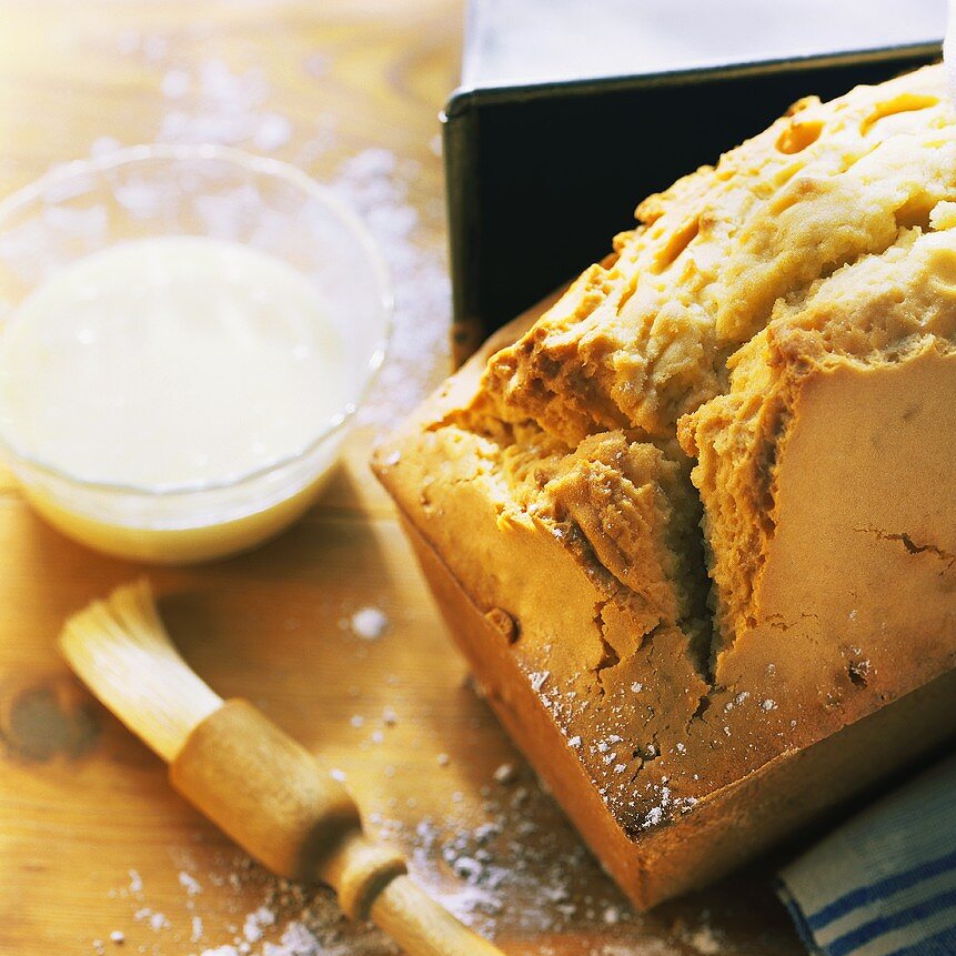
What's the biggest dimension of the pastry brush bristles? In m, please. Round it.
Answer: 0.05 metres
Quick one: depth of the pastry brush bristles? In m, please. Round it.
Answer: 0.55 metres
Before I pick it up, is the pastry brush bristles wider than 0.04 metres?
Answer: No
